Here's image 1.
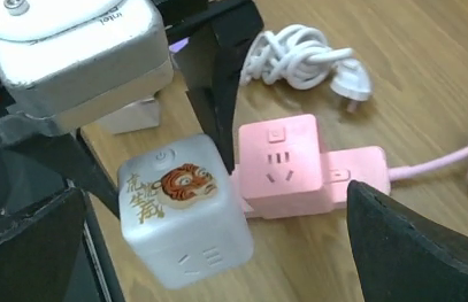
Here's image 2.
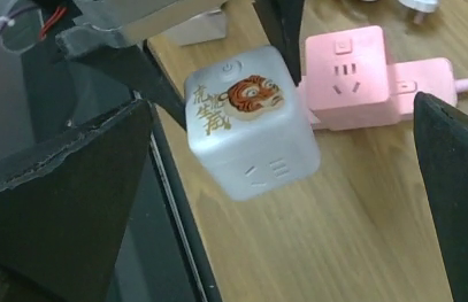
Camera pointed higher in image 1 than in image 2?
Yes.

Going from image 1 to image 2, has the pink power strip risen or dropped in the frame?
Risen.

